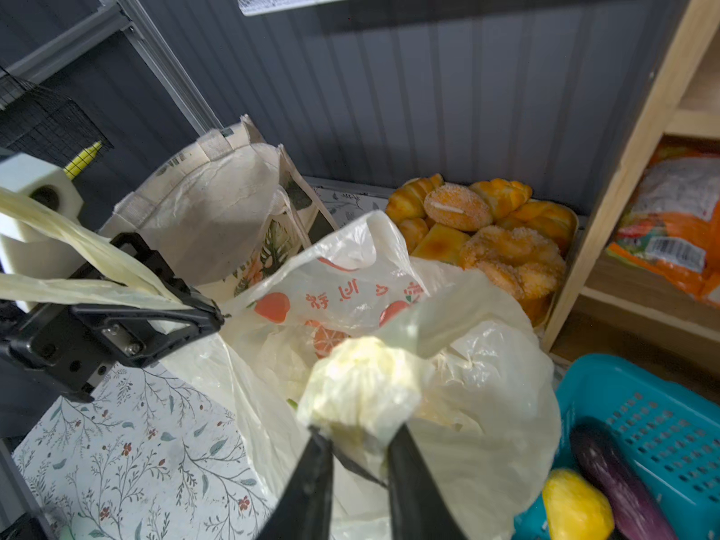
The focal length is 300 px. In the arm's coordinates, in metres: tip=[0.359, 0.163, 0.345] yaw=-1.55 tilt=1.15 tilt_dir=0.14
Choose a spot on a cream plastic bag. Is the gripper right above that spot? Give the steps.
Cream plastic bag: at (136, 297)
Going straight down, the gripper lands at: (435, 495)
Gap right in the image ≈ -0.141 m
Gap up in the image ≈ 0.080 m
Image right, in the arm's axes = (cos(yaw), sin(yaw)) = (cos(-1.55), sin(-1.55)) = (0.021, -1.000)
Image up, in the arm's axes = (-sin(yaw), cos(yaw)) = (1.000, 0.021)
Move = gap right × image right + gap up × image up = -0.141 × (0.021, -1.000) + 0.080 × (1.000, 0.021) = (0.077, 0.143) m
Target = tip + move = (0.359, 0.163) + (0.077, 0.143) = (0.436, 0.306) m
Distance to move = √(0.077² + 0.143²) = 0.162 m
Lined up (within 0.02 m)? 0.162 ≥ 0.02, so no
